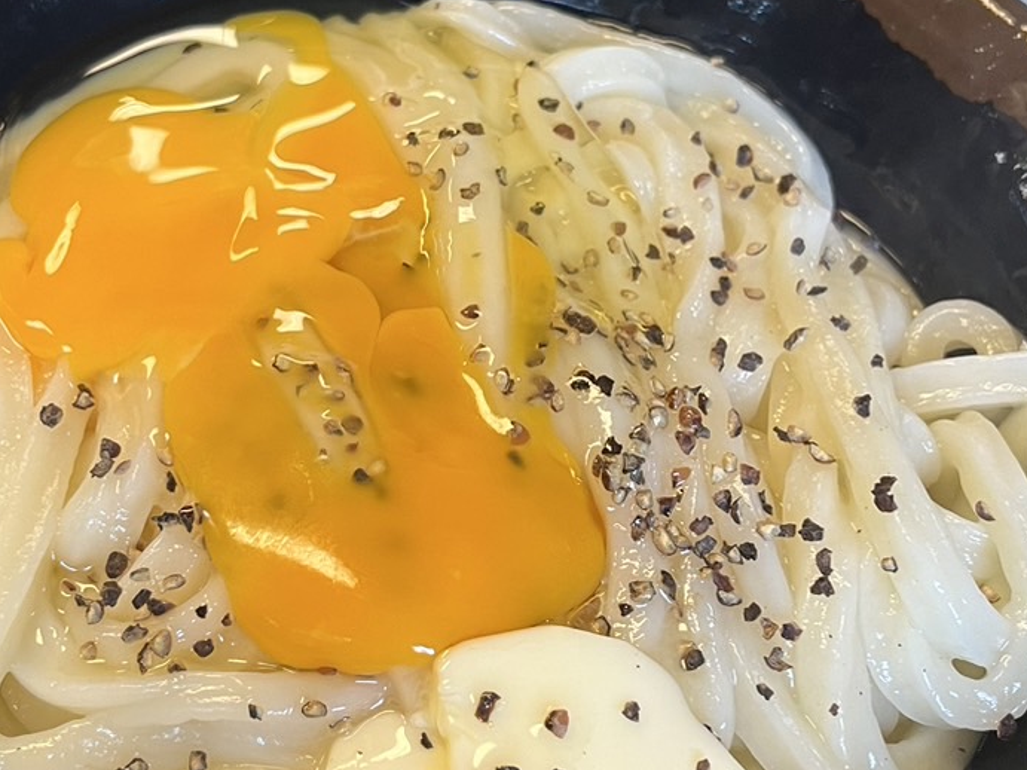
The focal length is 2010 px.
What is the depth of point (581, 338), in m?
0.267
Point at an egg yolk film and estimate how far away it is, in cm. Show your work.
Pixel: (302, 358)
Edge pixels: (100, 94), (504, 631)
Size in pixels = √((504 - 100)² + (631 - 94)²) = 672 px
True size ≈ 8.7 cm
Depth = focal length × true size / size in pixels = 2010 × 8.7 / 672 = 26.0 cm
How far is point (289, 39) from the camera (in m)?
0.292
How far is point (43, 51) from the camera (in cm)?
28.4
